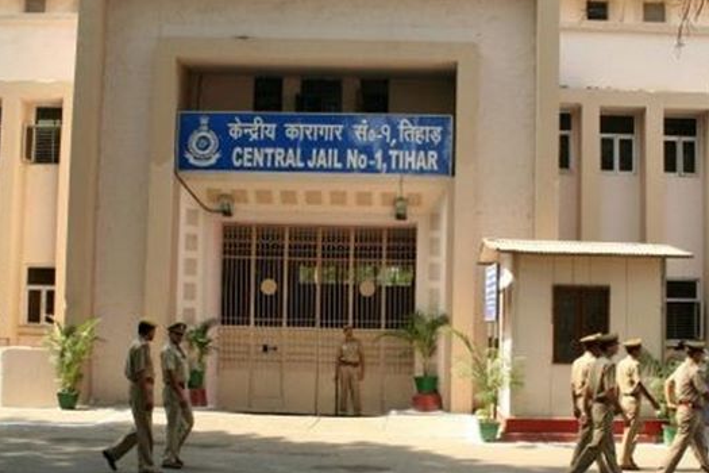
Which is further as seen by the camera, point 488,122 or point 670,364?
point 488,122

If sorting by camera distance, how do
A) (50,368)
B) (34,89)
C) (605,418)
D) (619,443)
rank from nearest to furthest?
(605,418), (619,443), (50,368), (34,89)

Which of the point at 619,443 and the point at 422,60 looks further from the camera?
the point at 422,60

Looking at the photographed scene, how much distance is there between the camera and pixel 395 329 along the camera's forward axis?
20.2 m

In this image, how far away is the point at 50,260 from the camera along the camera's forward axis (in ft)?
72.7

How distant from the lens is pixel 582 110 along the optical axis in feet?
70.6

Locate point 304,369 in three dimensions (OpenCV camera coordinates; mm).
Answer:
(-909, 2419, 20198)

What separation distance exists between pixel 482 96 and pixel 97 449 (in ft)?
30.2

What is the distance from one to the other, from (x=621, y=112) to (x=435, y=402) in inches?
293

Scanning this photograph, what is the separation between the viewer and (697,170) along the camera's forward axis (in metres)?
22.3

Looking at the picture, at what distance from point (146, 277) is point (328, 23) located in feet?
17.8

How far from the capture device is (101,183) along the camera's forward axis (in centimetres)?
1921

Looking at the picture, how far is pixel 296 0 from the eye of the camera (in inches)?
769

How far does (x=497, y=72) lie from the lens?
1920 centimetres

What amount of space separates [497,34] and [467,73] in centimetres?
92

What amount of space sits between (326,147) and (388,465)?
23.7 ft

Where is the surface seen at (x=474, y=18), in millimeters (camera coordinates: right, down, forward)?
(2100, -3810, 19373)

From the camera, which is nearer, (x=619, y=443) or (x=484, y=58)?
(x=619, y=443)

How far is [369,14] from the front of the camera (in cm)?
1945

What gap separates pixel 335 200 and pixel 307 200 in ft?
1.65

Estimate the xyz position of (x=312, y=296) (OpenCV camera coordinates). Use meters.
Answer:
(-0.77, 1.10, 20.35)

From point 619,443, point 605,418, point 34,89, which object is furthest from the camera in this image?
point 34,89

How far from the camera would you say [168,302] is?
61.8ft
